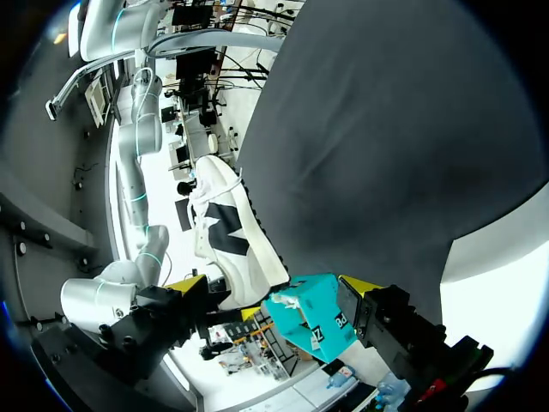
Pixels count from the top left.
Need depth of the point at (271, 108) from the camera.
0.56 meters.

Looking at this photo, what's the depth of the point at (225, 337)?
2.61 meters.

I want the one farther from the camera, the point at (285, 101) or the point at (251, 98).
The point at (251, 98).

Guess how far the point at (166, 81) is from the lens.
2.90 meters.

